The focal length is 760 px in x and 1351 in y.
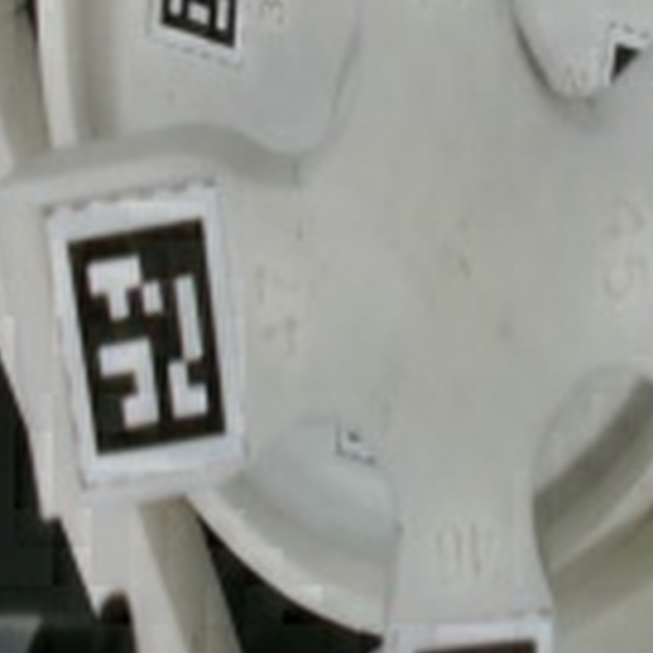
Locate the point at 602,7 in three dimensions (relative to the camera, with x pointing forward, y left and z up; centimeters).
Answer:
(20.3, -7.7, 5.0)

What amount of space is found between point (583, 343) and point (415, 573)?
3.3 centimetres

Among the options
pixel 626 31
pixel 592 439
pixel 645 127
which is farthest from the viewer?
pixel 592 439

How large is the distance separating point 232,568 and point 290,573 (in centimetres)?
2.8

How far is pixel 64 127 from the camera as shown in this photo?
20.9 centimetres

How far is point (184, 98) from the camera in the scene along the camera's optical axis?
218 mm

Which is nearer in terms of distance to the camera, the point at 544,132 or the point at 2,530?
the point at 544,132

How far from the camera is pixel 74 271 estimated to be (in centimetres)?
11.5

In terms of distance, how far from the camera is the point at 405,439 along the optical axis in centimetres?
11.5

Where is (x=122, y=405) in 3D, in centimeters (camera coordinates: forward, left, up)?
(11.9, 3.0, -0.7)

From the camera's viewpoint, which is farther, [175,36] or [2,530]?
[2,530]

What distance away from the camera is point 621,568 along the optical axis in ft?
0.72

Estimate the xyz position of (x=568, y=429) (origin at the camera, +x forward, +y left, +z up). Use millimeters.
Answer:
(231, -75, -18)

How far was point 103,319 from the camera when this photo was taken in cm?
11.6

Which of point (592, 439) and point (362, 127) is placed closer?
point (362, 127)

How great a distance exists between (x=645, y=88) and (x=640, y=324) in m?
0.02

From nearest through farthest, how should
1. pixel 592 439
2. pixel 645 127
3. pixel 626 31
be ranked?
pixel 645 127
pixel 626 31
pixel 592 439

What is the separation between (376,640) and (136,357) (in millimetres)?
156

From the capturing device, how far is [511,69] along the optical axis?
0.10m

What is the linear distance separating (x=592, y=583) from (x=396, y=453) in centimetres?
13.1

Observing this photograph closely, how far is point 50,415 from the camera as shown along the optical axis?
0.393ft

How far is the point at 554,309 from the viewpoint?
4.30 inches

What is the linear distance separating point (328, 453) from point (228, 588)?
0.147 ft
